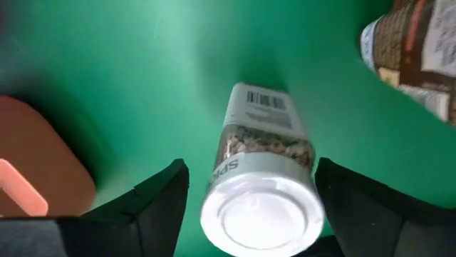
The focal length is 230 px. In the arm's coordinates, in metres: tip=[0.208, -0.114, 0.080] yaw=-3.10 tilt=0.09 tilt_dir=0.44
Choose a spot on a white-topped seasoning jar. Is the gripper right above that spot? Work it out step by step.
White-topped seasoning jar: pixel (263, 213)
Where the gripper would land: (251, 171)
Offset right in the picture ≈ 0.004 m
Offset up in the picture ≈ 0.004 m
Picture right, in the arm's axes = (cos(yaw), sin(yaw)) = (cos(-3.10), sin(-3.10)) = (-0.999, -0.042)
Picture up, in the arm's axes = (-sin(yaw), cos(yaw)) = (0.042, -0.999)
Move = offset right × picture right + offset up × picture up = 0.004 × (-0.999, -0.042) + 0.004 × (0.042, -0.999) = (-0.004, -0.004) m
Target = tip + move = (0.208, -0.114) + (-0.004, -0.004) = (0.204, -0.118) m
Length of the move = √((-0.004)² + (-0.004)²) = 0.006 m
Lined up (within 0.02 m)? 0.006 < 0.02, so yes
